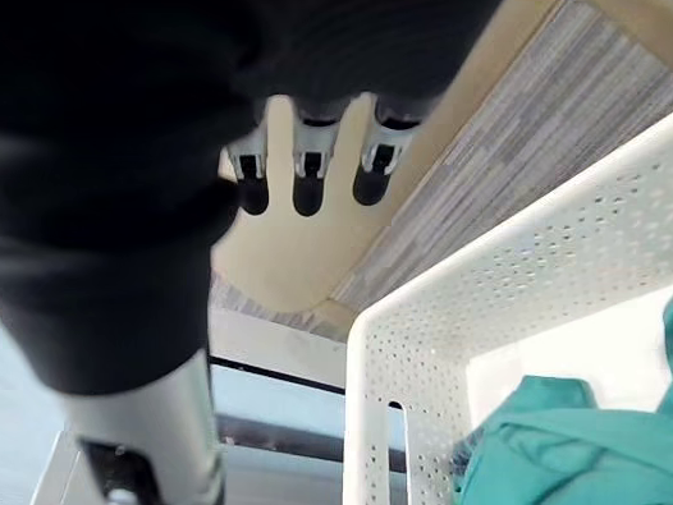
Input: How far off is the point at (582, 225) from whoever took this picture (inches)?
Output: Around 10.0 in.
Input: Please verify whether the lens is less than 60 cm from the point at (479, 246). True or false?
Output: true
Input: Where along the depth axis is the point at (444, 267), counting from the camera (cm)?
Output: Somewhere near 31.0 cm.
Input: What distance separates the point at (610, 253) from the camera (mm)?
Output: Depth: 264 mm.
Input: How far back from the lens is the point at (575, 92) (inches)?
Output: About 36.6 in from the camera.
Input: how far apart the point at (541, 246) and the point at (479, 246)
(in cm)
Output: Somewhere around 3.8 cm.
